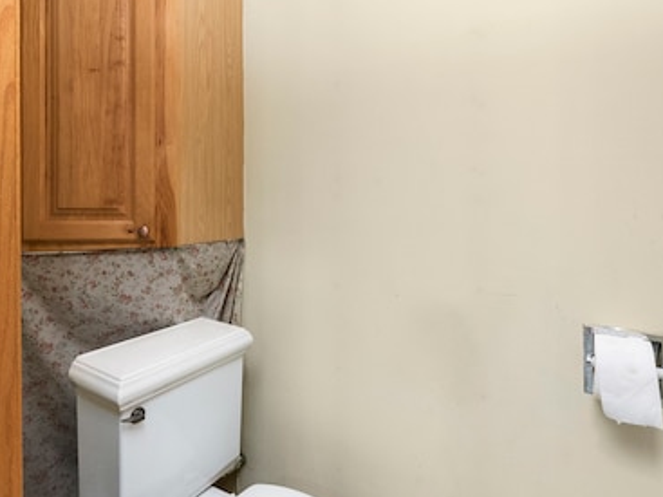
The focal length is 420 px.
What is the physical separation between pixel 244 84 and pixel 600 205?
1057 millimetres

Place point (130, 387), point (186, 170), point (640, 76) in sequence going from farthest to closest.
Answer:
point (186, 170)
point (130, 387)
point (640, 76)

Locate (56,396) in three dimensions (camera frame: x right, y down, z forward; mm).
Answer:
(-747, 391, 1147)

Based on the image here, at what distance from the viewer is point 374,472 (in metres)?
1.22

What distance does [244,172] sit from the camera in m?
1.37

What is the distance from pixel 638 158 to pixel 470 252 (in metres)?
0.38

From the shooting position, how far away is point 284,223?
4.28 feet

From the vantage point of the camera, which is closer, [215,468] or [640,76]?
[640,76]

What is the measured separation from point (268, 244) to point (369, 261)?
1.19ft

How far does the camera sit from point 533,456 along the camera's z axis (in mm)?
1003

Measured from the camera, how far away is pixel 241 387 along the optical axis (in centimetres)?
133

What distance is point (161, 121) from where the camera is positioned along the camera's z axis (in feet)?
3.58

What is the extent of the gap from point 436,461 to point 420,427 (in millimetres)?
85

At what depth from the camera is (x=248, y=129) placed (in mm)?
1335

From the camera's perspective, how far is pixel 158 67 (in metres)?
1.07

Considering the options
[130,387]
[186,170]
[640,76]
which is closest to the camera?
[640,76]

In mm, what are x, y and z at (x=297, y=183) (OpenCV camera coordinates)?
(-110, -208, 1260)

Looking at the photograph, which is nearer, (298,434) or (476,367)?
(476,367)

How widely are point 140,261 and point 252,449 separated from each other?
2.44ft

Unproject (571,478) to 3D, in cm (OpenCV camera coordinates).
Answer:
(51, 48, 97)

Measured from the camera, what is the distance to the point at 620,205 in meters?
0.87

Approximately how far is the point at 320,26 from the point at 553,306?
37.4 inches

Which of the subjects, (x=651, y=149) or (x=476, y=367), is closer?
(x=651, y=149)
